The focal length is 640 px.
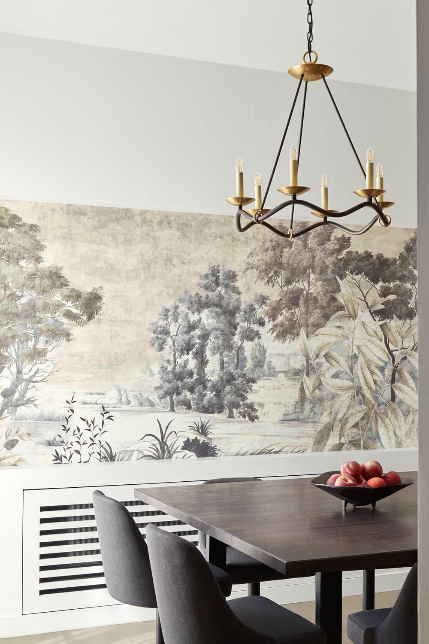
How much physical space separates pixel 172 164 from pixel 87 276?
86 cm

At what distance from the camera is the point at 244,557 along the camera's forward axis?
2.65 meters

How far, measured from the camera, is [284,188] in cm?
216

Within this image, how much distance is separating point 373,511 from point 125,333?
6.20ft

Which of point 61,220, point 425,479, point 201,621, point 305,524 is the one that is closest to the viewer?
point 425,479

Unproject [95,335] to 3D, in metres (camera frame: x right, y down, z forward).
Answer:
(-0.68, 0.08, 3.68)

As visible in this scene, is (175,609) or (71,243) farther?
(71,243)

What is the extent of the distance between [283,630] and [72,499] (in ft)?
6.13

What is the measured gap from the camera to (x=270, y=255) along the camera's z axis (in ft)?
13.3

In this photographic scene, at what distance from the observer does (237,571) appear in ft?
8.38

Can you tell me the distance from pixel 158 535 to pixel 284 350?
93.9 inches

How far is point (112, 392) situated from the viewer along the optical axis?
369 centimetres

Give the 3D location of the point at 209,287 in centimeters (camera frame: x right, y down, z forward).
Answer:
(-3, -21, 392)

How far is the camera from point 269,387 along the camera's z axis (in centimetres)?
403

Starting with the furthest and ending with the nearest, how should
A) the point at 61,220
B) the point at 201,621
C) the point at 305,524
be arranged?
the point at 61,220, the point at 305,524, the point at 201,621

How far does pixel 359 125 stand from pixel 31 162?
2177mm

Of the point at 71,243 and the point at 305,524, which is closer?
the point at 305,524

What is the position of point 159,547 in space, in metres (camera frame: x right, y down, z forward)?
(-0.16, 0.63, 1.79)

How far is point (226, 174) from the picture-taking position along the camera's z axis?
13.0ft

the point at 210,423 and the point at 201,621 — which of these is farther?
the point at 210,423

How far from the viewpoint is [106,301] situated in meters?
3.71

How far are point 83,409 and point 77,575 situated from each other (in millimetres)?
898

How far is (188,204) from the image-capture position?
3887 mm
